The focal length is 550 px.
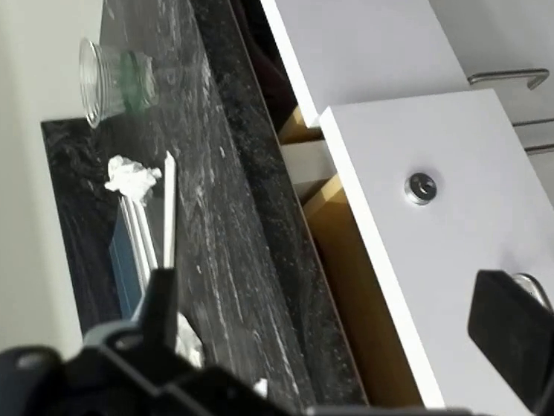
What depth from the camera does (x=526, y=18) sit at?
29.12 inches

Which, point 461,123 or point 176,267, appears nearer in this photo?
point 461,123

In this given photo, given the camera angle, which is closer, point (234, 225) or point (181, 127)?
point (234, 225)

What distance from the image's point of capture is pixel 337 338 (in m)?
0.41

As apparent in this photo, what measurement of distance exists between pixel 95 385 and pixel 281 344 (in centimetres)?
32.2

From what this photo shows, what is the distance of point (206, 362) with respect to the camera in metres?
0.59

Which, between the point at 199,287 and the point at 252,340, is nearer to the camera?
the point at 252,340

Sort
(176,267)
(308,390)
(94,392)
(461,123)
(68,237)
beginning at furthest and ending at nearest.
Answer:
(68,237)
(176,267)
(461,123)
(308,390)
(94,392)

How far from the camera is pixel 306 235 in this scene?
439 mm

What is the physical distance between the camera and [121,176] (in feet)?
2.36

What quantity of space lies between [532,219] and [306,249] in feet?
0.57

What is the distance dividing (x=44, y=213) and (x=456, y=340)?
0.84 metres

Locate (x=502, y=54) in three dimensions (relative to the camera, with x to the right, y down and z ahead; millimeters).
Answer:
(267, -183, 693)

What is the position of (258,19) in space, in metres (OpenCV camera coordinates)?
(-0.020, -0.185, 0.545)

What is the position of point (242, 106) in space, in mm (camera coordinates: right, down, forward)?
(-31, -88, 476)

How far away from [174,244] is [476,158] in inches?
13.51

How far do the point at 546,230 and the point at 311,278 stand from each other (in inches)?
7.27

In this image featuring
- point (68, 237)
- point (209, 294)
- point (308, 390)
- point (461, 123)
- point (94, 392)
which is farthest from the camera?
point (68, 237)

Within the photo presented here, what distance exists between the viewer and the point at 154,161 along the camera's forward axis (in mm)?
679

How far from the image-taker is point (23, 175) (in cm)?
101.5

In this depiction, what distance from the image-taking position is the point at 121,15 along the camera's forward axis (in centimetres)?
73.2

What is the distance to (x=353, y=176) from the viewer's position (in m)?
0.40

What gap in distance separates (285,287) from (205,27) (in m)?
0.25
